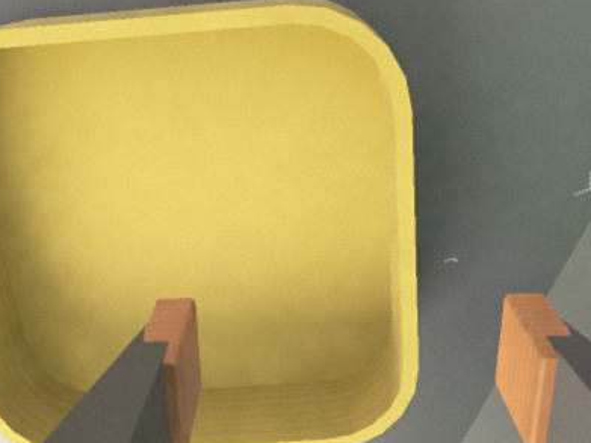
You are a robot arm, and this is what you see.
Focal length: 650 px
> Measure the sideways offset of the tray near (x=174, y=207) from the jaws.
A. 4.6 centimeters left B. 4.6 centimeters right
A.
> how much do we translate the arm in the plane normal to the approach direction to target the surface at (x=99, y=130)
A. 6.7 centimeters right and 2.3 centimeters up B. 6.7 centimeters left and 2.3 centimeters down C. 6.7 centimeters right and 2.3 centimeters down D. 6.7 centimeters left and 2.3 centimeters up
D.
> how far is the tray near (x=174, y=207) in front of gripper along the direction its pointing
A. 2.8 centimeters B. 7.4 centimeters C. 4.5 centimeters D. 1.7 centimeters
B.
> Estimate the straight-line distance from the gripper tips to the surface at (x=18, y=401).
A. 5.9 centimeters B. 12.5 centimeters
B.
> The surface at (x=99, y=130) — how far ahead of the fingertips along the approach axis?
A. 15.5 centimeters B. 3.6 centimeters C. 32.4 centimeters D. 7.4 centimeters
D.
